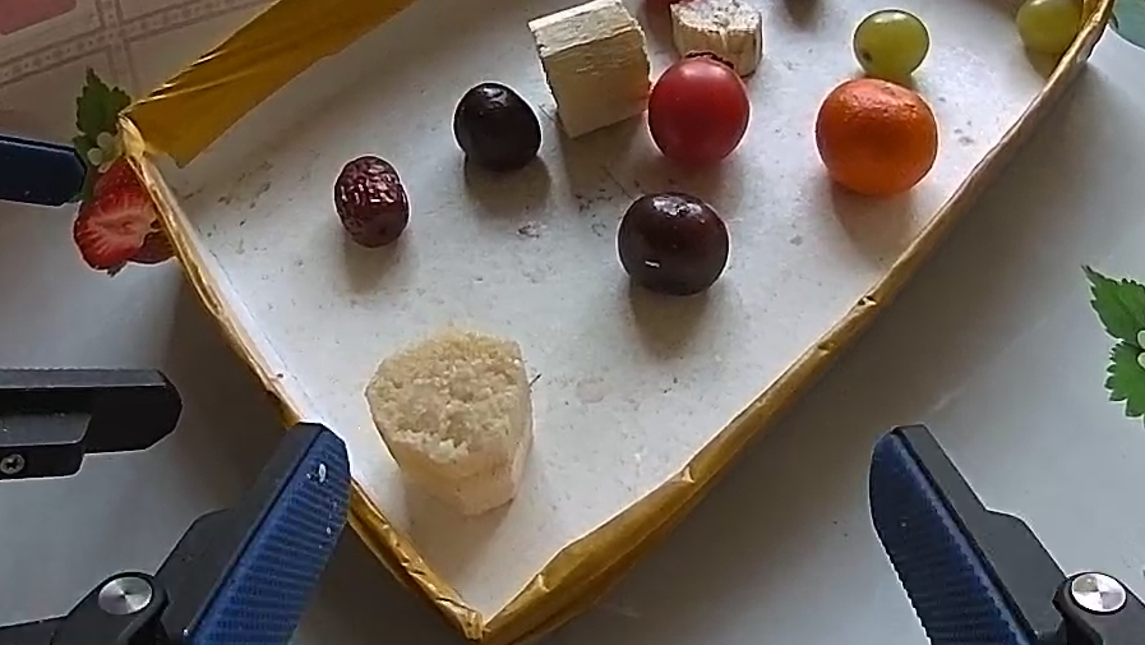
Scanned at equal distance, which of the shallow yellow-rimmed tray at <651, 388> or the tangerine at <878, 134> would fill more pixels of a time-of-flight sensor's image?
the shallow yellow-rimmed tray

Claim one: the dark fruit at <673, 238> is longer than the shallow yellow-rimmed tray at <651, 388>. Claim two: the dark fruit at <673, 238> is shorter than the shallow yellow-rimmed tray at <651, 388>. Which one can be accepted, claim two or claim one?
claim two

If the image is revealed gradually from the bottom up, which of the tangerine at <878, 134> or the dark fruit at <673, 238> appears first?
the dark fruit

